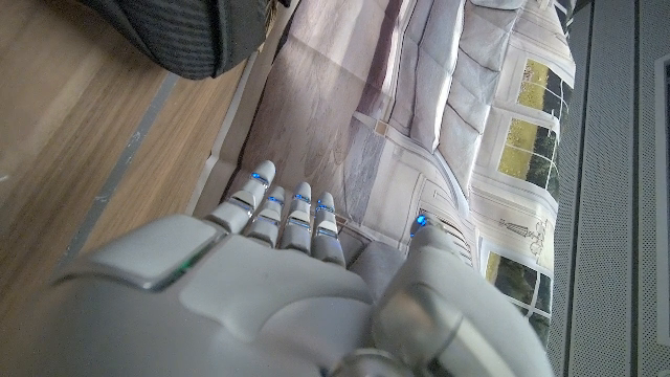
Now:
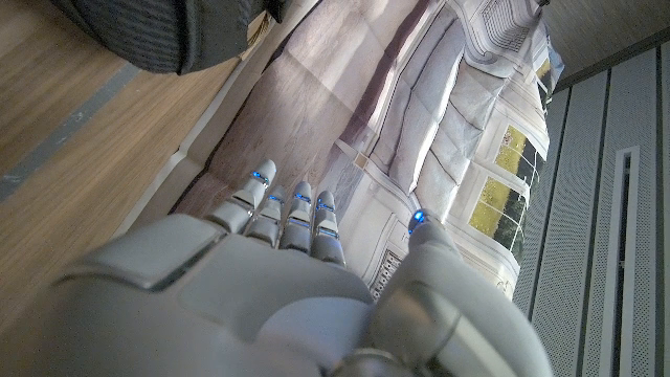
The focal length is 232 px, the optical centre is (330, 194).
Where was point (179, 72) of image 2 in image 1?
[214, 75]
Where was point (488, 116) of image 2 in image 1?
[503, 55]
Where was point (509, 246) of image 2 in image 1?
[544, 184]
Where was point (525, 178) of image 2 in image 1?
[552, 112]
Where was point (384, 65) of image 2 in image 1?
[387, 27]
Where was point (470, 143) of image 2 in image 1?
[488, 88]
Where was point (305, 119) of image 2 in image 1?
[321, 99]
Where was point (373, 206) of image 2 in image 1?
[400, 170]
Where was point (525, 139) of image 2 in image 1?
[547, 70]
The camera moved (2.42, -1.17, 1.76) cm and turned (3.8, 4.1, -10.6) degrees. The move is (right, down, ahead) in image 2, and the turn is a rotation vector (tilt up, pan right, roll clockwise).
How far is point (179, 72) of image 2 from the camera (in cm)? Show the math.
Match in image 1: (214, 75)
Lens distortion: small, but non-square pixels can throw off triangulation
Depth: about 19.6 cm
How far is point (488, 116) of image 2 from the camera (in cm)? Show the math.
Match in image 1: (503, 55)
Lens distortion: small, but non-square pixels can throw off triangulation
Depth: about 72.9 cm
